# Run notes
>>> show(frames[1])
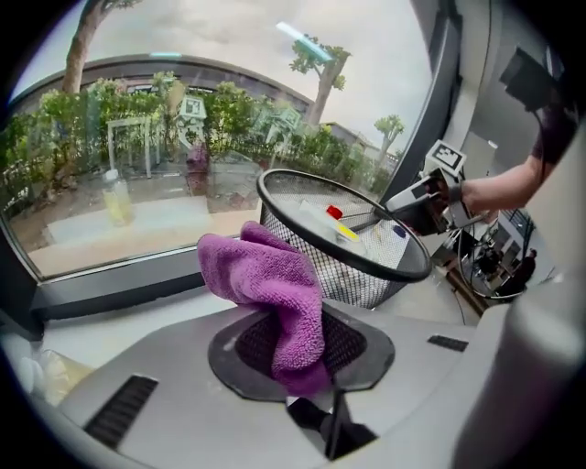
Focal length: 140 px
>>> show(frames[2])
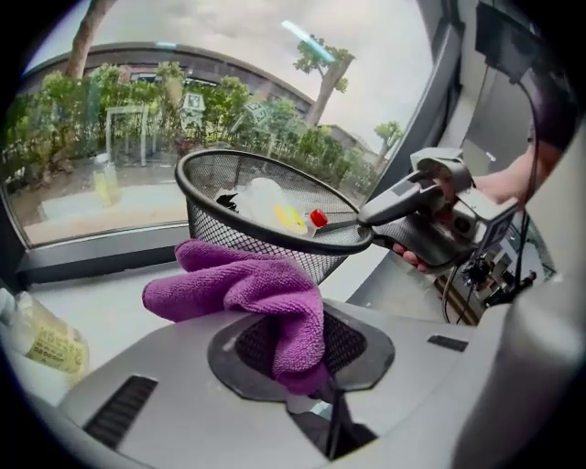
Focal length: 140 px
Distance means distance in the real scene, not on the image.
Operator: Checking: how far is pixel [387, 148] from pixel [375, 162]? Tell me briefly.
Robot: Around 12 cm, point to point.
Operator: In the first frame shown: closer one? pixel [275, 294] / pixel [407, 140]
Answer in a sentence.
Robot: That would be pixel [275, 294].
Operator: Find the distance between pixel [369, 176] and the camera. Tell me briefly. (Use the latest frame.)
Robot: Looks like 79 cm.
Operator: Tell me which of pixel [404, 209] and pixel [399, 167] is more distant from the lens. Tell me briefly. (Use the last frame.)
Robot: pixel [399, 167]
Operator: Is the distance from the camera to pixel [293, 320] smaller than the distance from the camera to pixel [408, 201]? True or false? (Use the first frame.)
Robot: true
